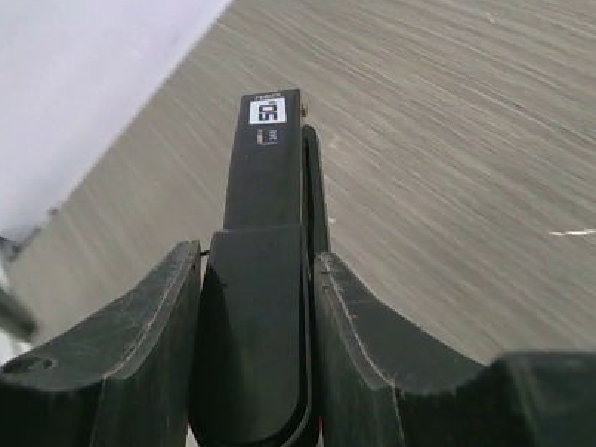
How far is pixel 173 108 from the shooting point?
1.908ft

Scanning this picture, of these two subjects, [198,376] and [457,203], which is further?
[457,203]

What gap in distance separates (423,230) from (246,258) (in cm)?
25.5

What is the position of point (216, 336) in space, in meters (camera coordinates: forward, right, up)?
(0.134, -0.019, -0.026)

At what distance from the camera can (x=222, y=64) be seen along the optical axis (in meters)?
0.567

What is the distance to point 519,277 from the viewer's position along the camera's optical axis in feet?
1.122

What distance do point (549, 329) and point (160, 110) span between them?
0.426m

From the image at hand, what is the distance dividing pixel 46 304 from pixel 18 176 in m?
0.182

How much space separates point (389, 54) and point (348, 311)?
394 mm

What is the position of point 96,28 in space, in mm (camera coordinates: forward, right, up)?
(608, -219, 212)

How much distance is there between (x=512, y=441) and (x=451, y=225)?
0.346 metres

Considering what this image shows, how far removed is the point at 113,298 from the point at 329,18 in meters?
0.318

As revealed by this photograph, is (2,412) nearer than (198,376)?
Yes

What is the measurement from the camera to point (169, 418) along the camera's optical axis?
103mm

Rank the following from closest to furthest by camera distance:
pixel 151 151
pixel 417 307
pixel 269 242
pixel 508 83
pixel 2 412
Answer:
pixel 2 412 → pixel 269 242 → pixel 417 307 → pixel 508 83 → pixel 151 151

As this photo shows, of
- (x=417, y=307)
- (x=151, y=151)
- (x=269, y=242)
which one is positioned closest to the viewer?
(x=269, y=242)

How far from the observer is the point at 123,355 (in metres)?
0.078

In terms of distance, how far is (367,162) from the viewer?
430 millimetres

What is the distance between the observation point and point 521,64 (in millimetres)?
394

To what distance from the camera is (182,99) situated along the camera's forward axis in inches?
22.82

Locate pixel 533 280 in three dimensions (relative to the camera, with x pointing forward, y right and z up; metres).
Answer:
(0.338, 0.133, -0.032)

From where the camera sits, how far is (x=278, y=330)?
133mm
